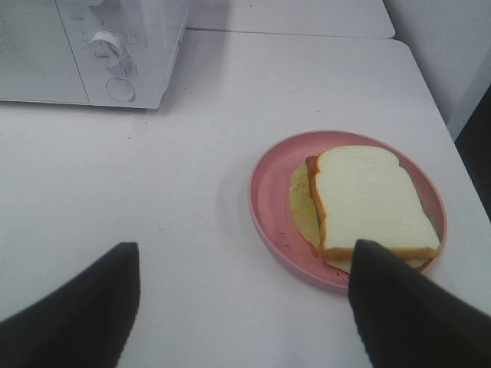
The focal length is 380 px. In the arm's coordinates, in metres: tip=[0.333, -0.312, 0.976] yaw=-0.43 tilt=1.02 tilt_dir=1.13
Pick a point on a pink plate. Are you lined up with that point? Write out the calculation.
Pink plate: at (265, 199)
Spot straight below the gripper: below the picture
Gap right in the picture ≈ 0.036 m
Gap up in the picture ≈ 0.186 m
Picture right, in the arm's axes = (cos(yaw), sin(yaw)) = (cos(-0.43), sin(-0.43)) = (0.909, -0.417)
Picture up, in the arm's axes = (-sin(yaw), cos(yaw)) = (0.417, 0.909)
Move = gap right · picture right + gap up · picture up = 0.036 · (0.909, -0.417) + 0.186 · (0.417, 0.909) = (0.110, 0.154) m
New position = tip + move = (0.333, -0.312) + (0.110, 0.154) = (0.443, -0.158) m
Length of the move = √(0.110² + 0.154²) = 0.189 m
Lined up (within 0.02 m)? 0.189 ≥ 0.02, so no
